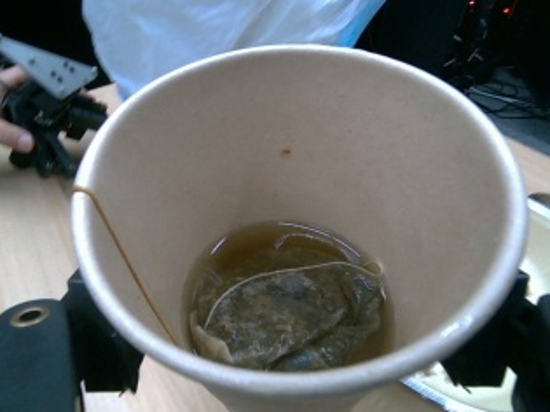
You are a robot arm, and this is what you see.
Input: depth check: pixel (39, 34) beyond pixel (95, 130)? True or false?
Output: true
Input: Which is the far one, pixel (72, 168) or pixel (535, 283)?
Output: pixel (72, 168)
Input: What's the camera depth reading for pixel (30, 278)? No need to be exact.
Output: ~33 centimetres
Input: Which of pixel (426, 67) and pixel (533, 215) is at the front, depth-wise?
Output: pixel (533, 215)
